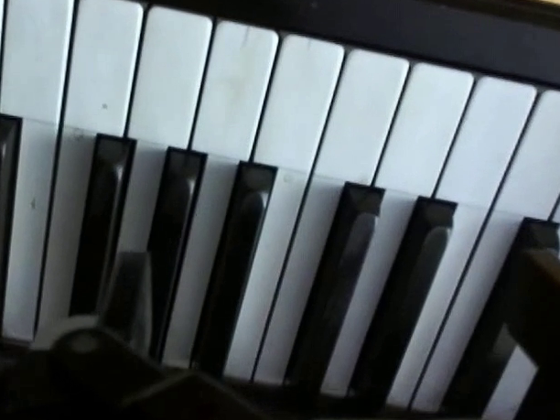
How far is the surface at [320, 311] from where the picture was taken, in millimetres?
Roughly 270 millimetres

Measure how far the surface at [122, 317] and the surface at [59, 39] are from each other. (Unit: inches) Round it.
Roughly 5 inches

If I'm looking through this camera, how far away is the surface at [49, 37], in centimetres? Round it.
Roughly 22 centimetres

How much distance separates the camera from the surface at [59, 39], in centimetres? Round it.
Roughly 23 centimetres

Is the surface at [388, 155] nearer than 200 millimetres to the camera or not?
No

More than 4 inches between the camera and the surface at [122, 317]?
Yes

